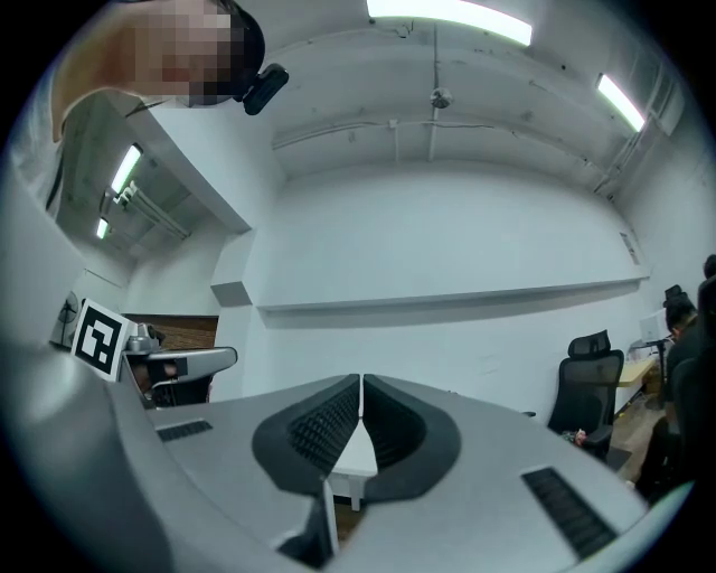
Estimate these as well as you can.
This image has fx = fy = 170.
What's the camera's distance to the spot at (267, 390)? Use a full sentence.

Judging by eye, the spot at (267, 390) is 1.11 m from the camera.

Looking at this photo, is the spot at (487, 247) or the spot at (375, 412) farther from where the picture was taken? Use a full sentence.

Between the spot at (487, 247) and the spot at (375, 412), the object deeper in the scene is the spot at (487, 247).

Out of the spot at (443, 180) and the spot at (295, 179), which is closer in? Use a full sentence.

From the camera's viewpoint, the closer of the spot at (443, 180) and the spot at (295, 179) is the spot at (443, 180).

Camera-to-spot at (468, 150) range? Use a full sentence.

In camera coordinates, the spot at (468, 150) has a depth of 1.42 m.

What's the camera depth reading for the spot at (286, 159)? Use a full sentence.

The depth of the spot at (286, 159) is 1.62 m.

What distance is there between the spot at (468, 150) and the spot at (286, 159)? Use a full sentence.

Measured point to point, the spot at (468, 150) and the spot at (286, 159) are 2.13 m apart.

